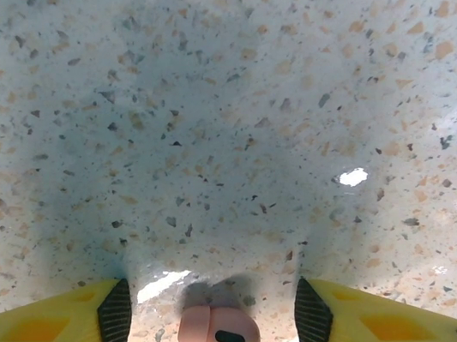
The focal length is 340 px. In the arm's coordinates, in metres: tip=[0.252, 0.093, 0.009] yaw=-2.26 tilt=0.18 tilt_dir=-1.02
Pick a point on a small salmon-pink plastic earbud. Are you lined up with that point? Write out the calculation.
Small salmon-pink plastic earbud: pixel (222, 335)
Where the gripper would land: (212, 296)
Gap right in the picture ≈ 0.002 m
Gap up in the picture ≈ -0.007 m
Picture right, in the arm's axes = (cos(yaw), sin(yaw)) = (cos(-2.26), sin(-2.26)) = (-0.636, -0.772)
Picture up, in the arm's axes = (-sin(yaw), cos(yaw)) = (0.772, -0.636)
Move = gap right · picture right + gap up · picture up = 0.002 · (-0.636, -0.772) + (-0.007) · (0.772, -0.636) = (-0.007, 0.003) m
Goal = tip + move = (0.252, 0.093) + (-0.007, 0.003) = (0.245, 0.096) m
Length of the move = √((-0.007)² + 0.003²) = 0.008 m
Lined up (within 0.02 m)? 0.008 < 0.02, so yes
